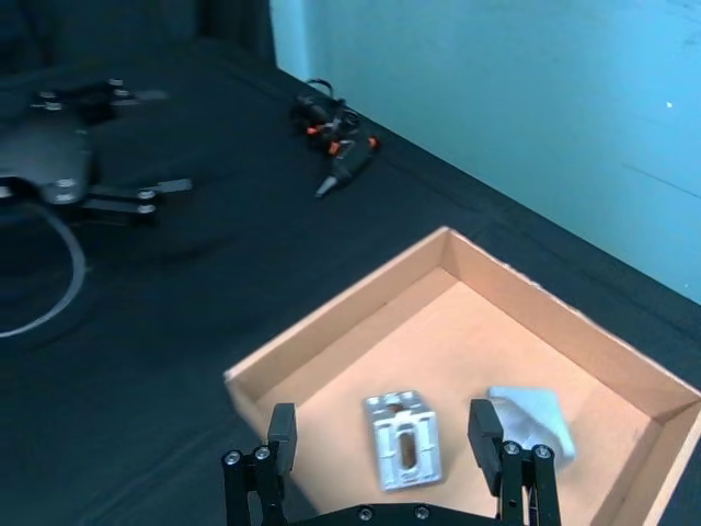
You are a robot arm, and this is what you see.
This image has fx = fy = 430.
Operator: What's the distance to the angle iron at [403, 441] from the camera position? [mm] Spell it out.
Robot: Two hundred forty-two millimetres.
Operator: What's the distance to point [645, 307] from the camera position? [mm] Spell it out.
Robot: Three hundred fifty millimetres.
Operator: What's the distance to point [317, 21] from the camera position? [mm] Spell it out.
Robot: Nine hundred thirty-six millimetres.
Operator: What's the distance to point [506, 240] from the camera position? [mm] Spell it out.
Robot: Three hundred ninety-six millimetres.
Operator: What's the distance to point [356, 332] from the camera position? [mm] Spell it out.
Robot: Three hundred thirteen millimetres.
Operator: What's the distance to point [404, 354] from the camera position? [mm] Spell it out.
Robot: Three hundred three millimetres.
